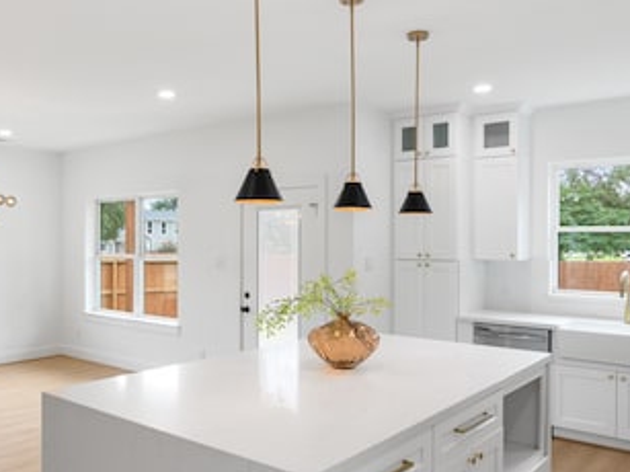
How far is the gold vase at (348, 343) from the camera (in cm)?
282.8
